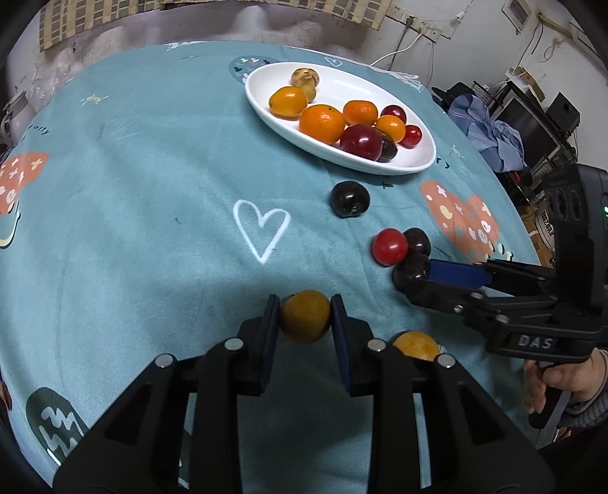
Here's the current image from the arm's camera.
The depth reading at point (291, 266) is 157 mm.
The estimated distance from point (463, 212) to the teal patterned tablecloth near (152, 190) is 340 mm.
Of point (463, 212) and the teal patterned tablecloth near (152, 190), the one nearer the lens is the teal patterned tablecloth near (152, 190).
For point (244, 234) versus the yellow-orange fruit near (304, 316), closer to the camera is the yellow-orange fruit near (304, 316).
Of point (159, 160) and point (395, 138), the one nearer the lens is point (159, 160).
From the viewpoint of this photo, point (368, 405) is 120 mm away.
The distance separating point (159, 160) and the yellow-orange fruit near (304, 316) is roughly 176 mm.
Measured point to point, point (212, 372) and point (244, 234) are 109 mm apart.
